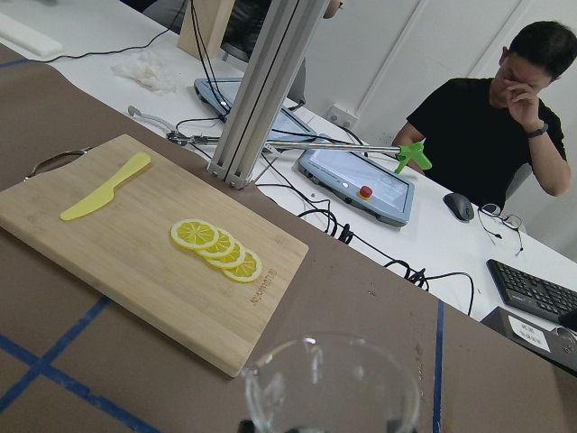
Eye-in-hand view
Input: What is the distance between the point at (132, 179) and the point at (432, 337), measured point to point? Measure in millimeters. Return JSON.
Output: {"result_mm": 479}
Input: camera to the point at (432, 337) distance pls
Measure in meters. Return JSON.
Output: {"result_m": 0.607}
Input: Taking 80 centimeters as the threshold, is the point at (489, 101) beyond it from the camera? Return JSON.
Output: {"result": true}
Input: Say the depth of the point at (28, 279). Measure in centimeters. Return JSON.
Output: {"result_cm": 42.1}
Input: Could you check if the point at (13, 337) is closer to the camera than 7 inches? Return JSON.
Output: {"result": false}
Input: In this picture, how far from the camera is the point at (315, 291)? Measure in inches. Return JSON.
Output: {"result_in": 22.7}
